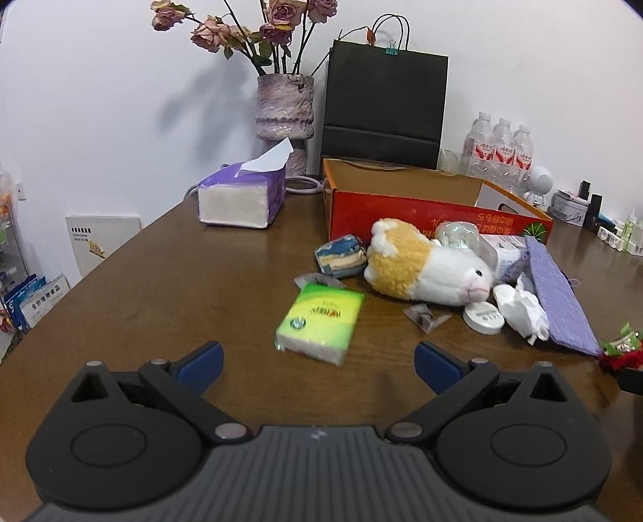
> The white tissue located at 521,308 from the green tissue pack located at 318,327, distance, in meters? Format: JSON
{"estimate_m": 0.174}
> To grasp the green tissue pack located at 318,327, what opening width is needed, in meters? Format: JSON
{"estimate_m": 0.048}
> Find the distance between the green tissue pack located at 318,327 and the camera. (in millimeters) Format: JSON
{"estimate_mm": 201}
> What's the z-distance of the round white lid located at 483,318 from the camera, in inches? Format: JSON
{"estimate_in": 9.2}
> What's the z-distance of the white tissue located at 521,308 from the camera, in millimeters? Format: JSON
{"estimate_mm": 213}
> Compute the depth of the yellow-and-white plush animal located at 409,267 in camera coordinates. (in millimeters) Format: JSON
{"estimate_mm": 241}
